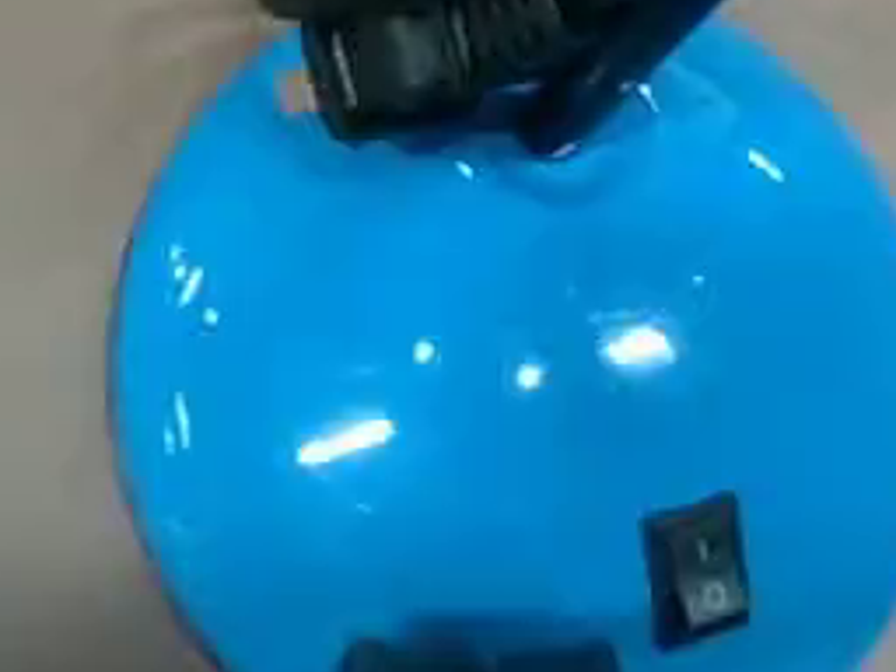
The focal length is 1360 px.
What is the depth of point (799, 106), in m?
0.242
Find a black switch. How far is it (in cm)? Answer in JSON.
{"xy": [698, 568], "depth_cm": 18.9}
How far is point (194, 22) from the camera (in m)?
0.221
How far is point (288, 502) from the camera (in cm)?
20.3
